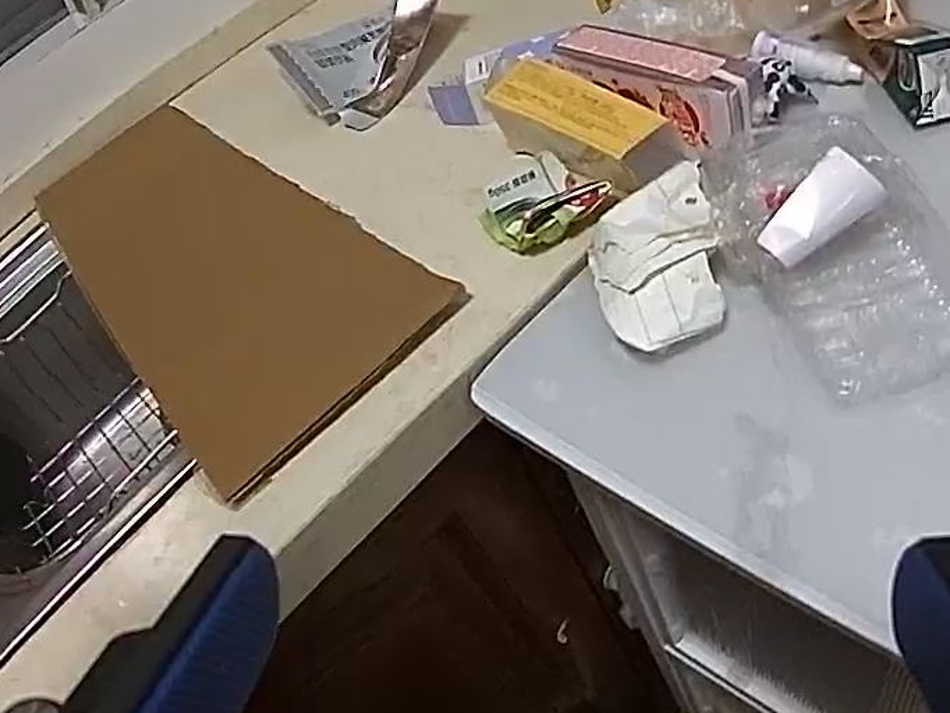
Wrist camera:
Q1. Listing them left to right as the camera sees them, which should I name first, the foil pouch at x=375, y=48 or the white paper cup at x=814, y=215?
A1. the foil pouch

Q2. If you stood in front of the camera facing into its lens, which hand would be on the side of the small dark green box at x=932, y=75: left or right?
A2. left

Q3. After a left-right flip of the image, is the foil pouch at x=375, y=48 to the right or left of the white paper cup at x=814, y=215?
A3. right

Q4. For the foil pouch at x=375, y=48 and the white paper cup at x=814, y=215 to be equally far from the camera by moving only the foil pouch at x=375, y=48, should the foil pouch at x=375, y=48 go away from the camera or toward the camera?
A4. toward the camera

